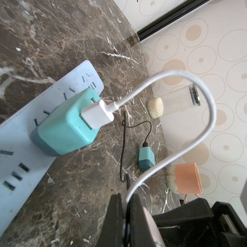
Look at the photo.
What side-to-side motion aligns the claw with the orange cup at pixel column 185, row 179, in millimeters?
189 mm to the right.
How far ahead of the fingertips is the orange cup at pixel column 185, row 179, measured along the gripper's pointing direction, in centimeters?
24.6 cm.
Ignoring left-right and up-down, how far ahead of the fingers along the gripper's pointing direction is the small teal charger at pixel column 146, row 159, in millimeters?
173 mm.
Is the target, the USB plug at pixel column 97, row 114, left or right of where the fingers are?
Left.
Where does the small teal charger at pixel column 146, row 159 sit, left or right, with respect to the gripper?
Right.
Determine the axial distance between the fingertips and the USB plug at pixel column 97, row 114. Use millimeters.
17 mm.
